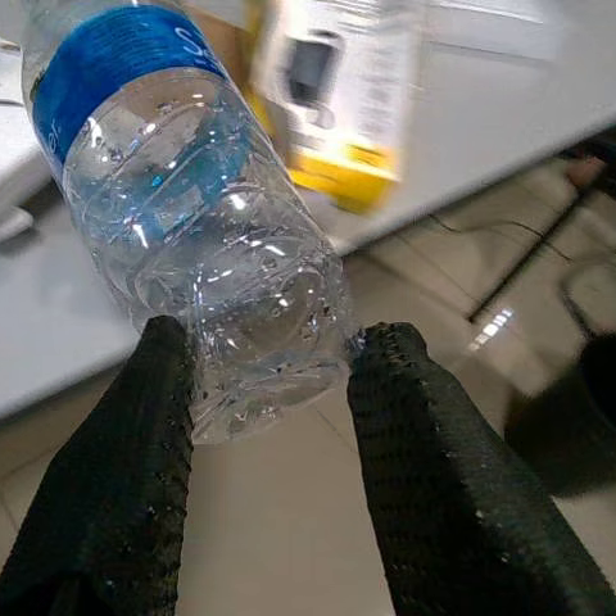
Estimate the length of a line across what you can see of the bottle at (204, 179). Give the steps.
Real size: about 4.9 cm
Opposite edges: (89, 245), (269, 143)
Apparent size = sqrt((269 - 89)^2 + (245 - 143)^2) = 207 px
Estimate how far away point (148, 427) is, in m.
0.069
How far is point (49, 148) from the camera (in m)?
0.123
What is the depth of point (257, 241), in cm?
10.3
